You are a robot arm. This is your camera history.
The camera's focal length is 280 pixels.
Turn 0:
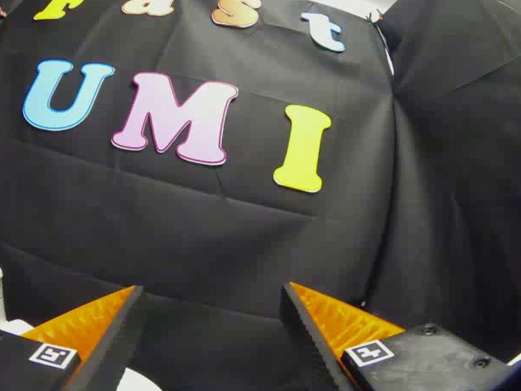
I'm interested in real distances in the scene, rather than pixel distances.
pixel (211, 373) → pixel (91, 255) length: 54.8 cm
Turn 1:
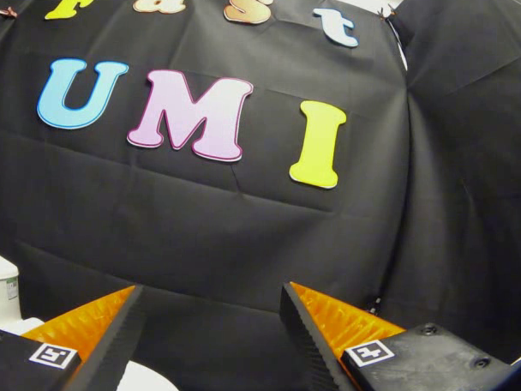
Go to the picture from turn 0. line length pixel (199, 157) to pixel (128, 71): 44.5 cm
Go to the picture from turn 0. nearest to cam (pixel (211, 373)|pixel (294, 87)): pixel (211, 373)
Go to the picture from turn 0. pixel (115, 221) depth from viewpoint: 71.1 cm
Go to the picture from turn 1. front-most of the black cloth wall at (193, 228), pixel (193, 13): the black cloth wall at (193, 228)
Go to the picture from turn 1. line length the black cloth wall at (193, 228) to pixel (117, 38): 87.1 cm
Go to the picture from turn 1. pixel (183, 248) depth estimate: 74.7 cm
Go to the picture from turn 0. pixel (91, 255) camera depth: 67.5 cm
